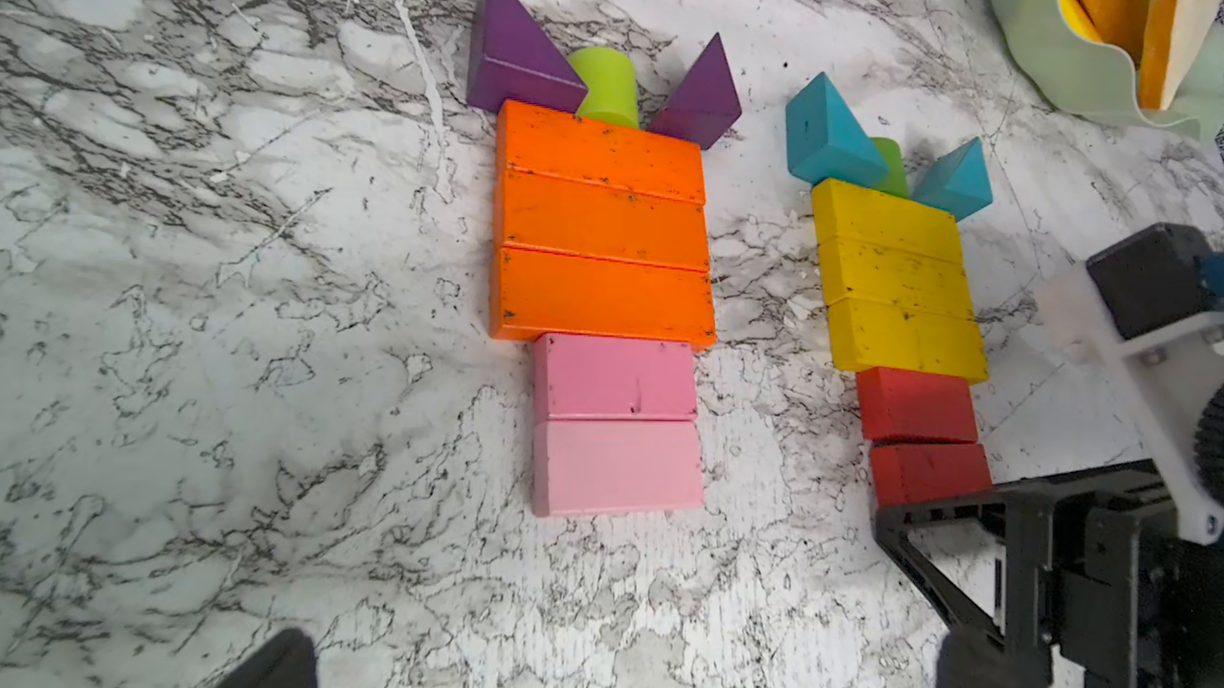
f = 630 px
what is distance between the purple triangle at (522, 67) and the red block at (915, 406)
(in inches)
8.6 in.
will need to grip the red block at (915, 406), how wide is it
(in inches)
1.2 in.
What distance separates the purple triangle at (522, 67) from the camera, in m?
0.232 m.
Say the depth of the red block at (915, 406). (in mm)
286 mm.
